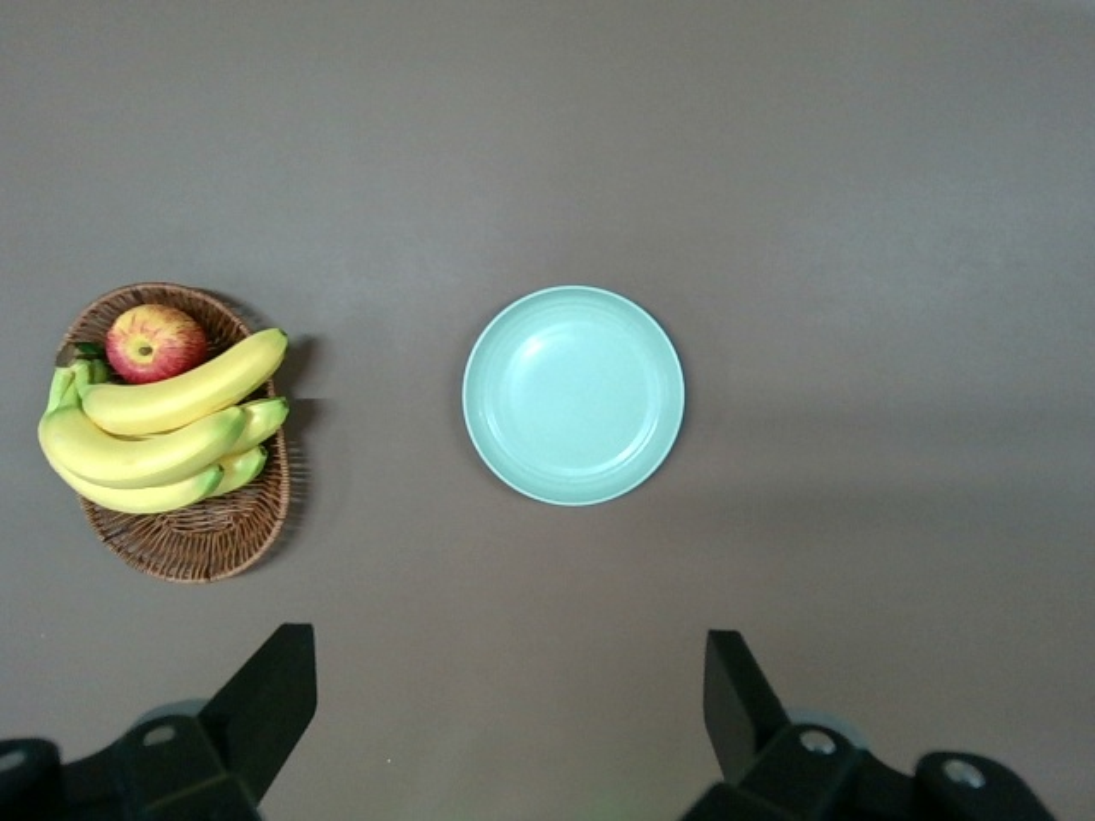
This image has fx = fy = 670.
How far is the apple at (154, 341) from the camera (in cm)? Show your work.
Real size: about 6.3 cm
Opposite edges: (143, 305), (166, 377)
Size in the image = sqrt((166 - 143)^2 + (377 - 305)^2) = 76 px
Distance from the camera = focal length * real size / size in the image = 670 * 6.3 / 76 = 55.5 cm
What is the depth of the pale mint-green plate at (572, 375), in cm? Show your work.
Real size: about 19.9 cm
Opposite edges: (462, 395), (683, 395)
Size in the image = 683 - 462 = 221 px
Distance from the camera = focal length * real size / size in the image = 670 * 19.9 / 221 = 60.3 cm
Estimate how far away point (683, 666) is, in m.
0.653
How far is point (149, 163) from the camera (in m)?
0.603
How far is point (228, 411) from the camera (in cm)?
55.4
